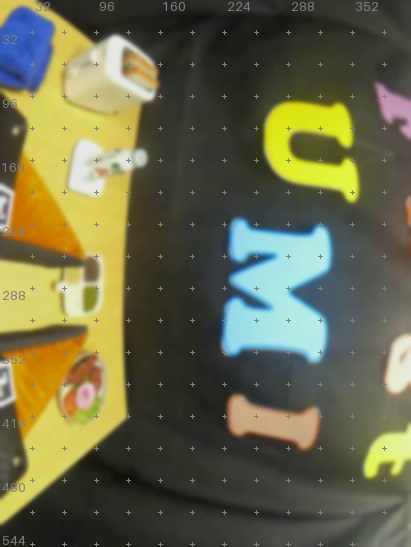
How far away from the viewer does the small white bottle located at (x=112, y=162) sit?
approximately 20.6 inches
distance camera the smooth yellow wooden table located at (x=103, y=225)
approximately 26.8 inches
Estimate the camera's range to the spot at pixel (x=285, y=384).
approximately 24.4 inches
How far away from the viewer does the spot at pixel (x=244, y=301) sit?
approximately 25.9 inches
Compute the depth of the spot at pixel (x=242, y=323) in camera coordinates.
approximately 25.8 inches
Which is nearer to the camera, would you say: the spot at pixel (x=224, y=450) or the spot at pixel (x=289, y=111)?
the spot at pixel (x=289, y=111)
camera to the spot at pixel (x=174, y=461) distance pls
approximately 28.3 inches
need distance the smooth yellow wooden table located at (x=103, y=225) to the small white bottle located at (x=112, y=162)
approximately 8.3 inches
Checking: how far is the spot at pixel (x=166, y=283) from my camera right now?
approximately 28.9 inches
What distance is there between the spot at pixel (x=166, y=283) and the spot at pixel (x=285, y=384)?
approximately 17.2 inches
